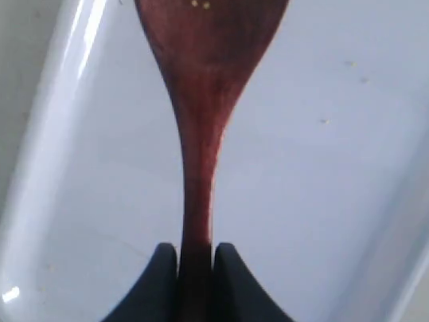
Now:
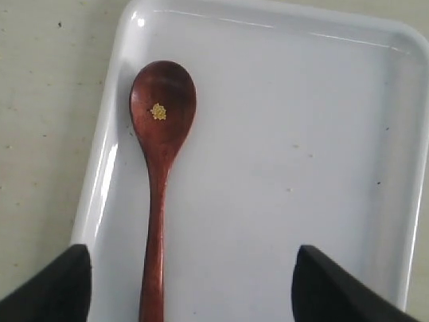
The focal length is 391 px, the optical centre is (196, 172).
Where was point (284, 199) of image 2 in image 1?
[312, 131]
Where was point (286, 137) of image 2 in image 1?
[338, 45]
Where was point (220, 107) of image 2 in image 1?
out of view
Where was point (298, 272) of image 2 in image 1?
on the gripper
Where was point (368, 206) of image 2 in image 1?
[411, 154]
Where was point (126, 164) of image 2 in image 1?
[107, 45]
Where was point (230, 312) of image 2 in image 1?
hidden
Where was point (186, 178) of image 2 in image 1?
hidden
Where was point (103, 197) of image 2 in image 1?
[71, 88]
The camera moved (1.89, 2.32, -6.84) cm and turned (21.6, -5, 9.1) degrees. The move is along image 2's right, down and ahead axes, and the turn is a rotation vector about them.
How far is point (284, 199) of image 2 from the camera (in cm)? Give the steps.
Same point in image 1: (312, 131)
Lens distortion: small
With the camera's turn undone = (312, 131) rotated by (-21.6, 5, -9.1) degrees = (357, 260)
Shift in x = 357 - 284 = 73 px
Pixels from centre = 357 - 196 = 161 px
Depth = (focal length * move right - pixels from centre * move ahead) / shift = (391 * 1.89 - 161 * (-6.84)) / 73 = (738.99 - (-1101.24)) / 73 = 1840.23 / 73 = 25.2 cm
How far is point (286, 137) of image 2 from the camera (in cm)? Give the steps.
Same point in image 1: (338, 45)
Lens distortion: small
With the camera's turn undone = (338, 45) rotated by (-21.6, 5, -9.1) degrees = (358, 172)
Shift in x = 358 - 286 = 72 px
Pixels from centre = 358 - 196 = 162 px
Depth = (focal length * move right - pixels from centre * move ahead) / shift = (391 * 1.89 - 162 * (-6.84)) / 72 = (738.99 - (-1108.08)) / 72 = 1847.07 / 72 = 25.7 cm
